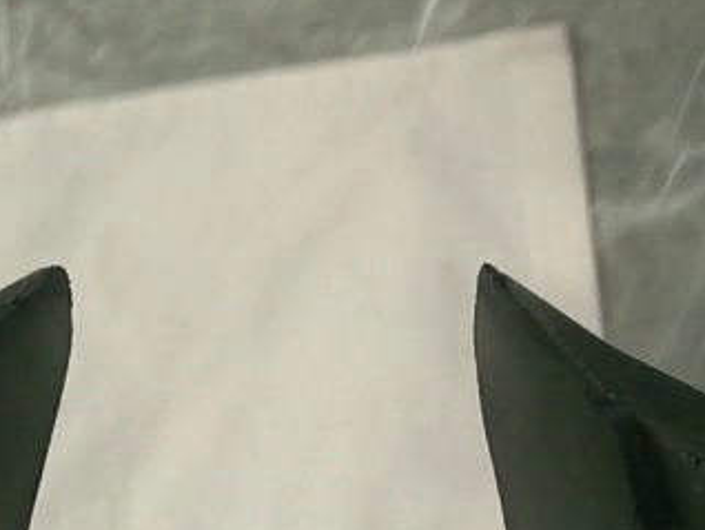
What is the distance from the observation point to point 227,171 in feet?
1.08

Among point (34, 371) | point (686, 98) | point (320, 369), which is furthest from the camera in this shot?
point (320, 369)

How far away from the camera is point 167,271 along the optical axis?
0.33 m

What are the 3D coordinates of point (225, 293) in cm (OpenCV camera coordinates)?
(-4.9, 1.0, 33.1)

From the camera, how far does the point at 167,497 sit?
33.8 cm

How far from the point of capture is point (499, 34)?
30.8 cm

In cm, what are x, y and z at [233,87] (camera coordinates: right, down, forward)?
(-4.5, -6.8, 32.6)

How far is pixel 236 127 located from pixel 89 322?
96mm

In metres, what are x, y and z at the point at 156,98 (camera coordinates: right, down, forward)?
(-0.077, -0.065, 0.332)

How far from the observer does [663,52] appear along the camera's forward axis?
0.30 metres

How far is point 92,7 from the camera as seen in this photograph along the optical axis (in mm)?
336

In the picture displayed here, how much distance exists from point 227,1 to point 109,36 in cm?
5.0

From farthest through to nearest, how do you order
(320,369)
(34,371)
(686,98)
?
(320,369) > (686,98) > (34,371)

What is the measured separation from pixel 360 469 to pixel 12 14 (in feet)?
0.74

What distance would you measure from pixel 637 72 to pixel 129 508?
0.25m

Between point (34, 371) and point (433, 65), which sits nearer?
point (34, 371)

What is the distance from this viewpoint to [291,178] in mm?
324

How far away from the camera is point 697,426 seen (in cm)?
8.5

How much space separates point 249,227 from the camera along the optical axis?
328mm

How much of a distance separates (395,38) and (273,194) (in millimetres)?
73

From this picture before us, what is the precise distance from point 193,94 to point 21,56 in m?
0.08

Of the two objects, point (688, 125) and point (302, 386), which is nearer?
point (688, 125)

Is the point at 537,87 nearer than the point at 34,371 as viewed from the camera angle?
No
